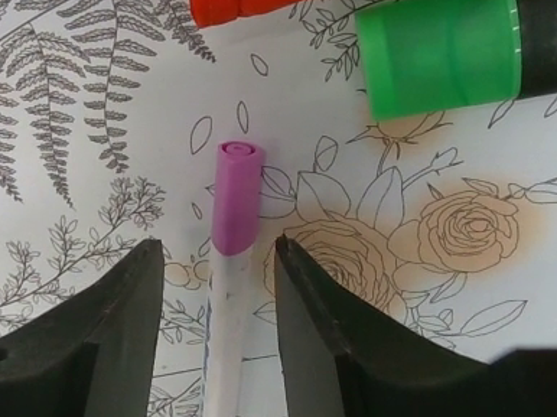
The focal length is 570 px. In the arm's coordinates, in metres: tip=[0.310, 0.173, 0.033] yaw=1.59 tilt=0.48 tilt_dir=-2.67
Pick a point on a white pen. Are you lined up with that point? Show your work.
White pen: pixel (240, 160)
Spot straight below the gripper: (229, 227)
Offset right in the picture: about 0.002 m
Offset up in the picture: about 0.021 m
Picture right, in the arm's axes = (cos(yaw), sin(yaw)) = (cos(1.59), sin(1.59)) = (-0.019, 1.000)
Picture up, in the arm's axes = (-sin(yaw), cos(yaw)) = (-1.000, -0.019)
Move = offset right * picture right + offset up * picture up = 0.002 * (-0.019, 1.000) + 0.021 * (-1.000, -0.019) = (-0.021, 0.002) m
New position = tip + move = (0.310, 0.173) + (-0.021, 0.002) = (0.289, 0.175) m
Length of the move = sqrt((-0.021)^2 + 0.002^2) = 0.021 m
Lined up (within 0.02 m)? 0.021 >= 0.02, so no
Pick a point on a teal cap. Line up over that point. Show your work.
Teal cap: pixel (442, 51)
Spot straight below the gripper: (229, 227)
Offset right in the picture: about 0.048 m
Offset up in the picture: about 0.055 m
Picture right, in the arm's axes = (cos(yaw), sin(yaw)) = (cos(1.59), sin(1.59)) = (-0.019, 1.000)
Picture up, in the arm's axes = (-sin(yaw), cos(yaw)) = (-1.000, -0.019)
Move = offset right * picture right + offset up * picture up = 0.048 * (-0.019, 1.000) + 0.055 * (-1.000, -0.019) = (-0.056, 0.047) m
New position = tip + move = (0.310, 0.173) + (-0.056, 0.047) = (0.254, 0.220) m
Length of the move = sqrt((-0.056)^2 + 0.047^2) = 0.073 m
Lined up already (within 0.02 m)? 0.073 >= 0.02, so no
